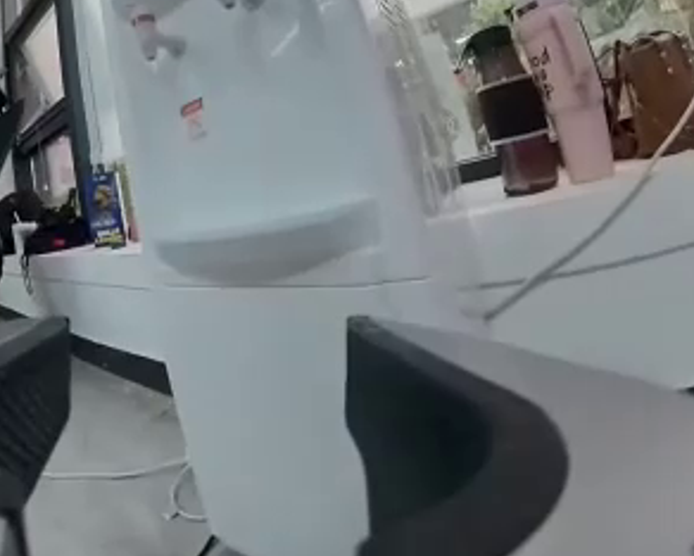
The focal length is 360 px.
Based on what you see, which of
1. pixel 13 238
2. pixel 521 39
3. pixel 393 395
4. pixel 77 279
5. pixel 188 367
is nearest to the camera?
pixel 393 395

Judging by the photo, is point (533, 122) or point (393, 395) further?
point (533, 122)

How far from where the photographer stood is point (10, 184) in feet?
5.039

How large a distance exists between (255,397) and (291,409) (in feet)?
0.121

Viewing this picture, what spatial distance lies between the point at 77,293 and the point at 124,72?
96.8cm

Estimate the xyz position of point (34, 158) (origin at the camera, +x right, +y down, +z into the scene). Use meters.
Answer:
(-1.859, -0.612, 1.547)

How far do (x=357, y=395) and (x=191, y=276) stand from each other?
267 mm

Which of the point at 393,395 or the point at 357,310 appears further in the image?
the point at 357,310

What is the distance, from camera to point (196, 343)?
1.176 feet

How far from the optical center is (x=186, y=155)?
1.063 ft

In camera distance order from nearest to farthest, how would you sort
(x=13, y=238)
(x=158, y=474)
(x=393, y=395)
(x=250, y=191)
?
(x=393, y=395)
(x=250, y=191)
(x=158, y=474)
(x=13, y=238)

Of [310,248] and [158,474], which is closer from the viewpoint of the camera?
[310,248]

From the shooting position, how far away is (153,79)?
306mm

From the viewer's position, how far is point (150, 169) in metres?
0.334

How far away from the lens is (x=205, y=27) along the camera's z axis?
26.9cm

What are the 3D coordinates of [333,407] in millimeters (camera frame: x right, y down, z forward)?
(-7, 109, 326)

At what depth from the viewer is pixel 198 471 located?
43.5 centimetres

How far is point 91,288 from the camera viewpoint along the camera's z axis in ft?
3.047

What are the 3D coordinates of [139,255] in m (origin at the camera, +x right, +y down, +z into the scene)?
(-0.481, -0.028, 0.773)

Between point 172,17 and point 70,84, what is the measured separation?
140.4cm

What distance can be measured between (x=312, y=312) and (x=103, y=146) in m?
1.488

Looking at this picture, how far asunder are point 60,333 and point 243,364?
0.278 meters

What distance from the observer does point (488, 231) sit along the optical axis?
0.494 m
